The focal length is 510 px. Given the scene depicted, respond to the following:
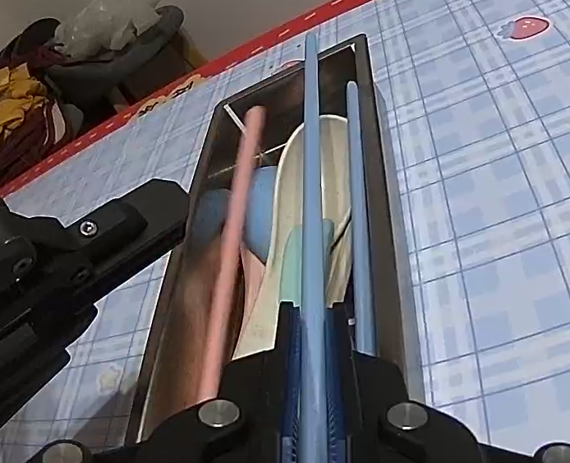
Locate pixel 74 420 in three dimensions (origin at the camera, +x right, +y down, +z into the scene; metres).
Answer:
(-0.111, 0.101, 0.237)

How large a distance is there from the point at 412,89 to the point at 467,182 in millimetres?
88

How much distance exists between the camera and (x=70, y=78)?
91.6 centimetres

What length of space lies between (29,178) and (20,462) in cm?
42.6

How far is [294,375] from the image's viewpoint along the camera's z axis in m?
0.10

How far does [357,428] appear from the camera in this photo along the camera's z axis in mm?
81

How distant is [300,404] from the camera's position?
0.10m

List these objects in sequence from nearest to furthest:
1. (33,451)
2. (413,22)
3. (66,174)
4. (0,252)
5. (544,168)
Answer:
(0,252), (544,168), (33,451), (413,22), (66,174)

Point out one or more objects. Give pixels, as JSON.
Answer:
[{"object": "blue chopstick", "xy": [358, 215]}, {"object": "white spoon", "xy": [332, 150]}, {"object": "long metal tray", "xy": [385, 165]}, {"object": "pink chopstick", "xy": [234, 232]}]

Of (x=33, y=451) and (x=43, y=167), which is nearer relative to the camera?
(x=33, y=451)

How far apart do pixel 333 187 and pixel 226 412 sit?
0.394 ft

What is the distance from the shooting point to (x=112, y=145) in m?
0.47

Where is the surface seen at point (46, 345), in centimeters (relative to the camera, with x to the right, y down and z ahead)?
(-8.3, 4.1, 16.0)

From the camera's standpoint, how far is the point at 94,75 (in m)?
0.92

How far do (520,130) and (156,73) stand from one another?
108.6 centimetres

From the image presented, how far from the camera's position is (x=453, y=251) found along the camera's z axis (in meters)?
0.18

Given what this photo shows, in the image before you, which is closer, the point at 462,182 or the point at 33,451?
the point at 462,182

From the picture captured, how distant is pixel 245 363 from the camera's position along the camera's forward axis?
0.333 ft
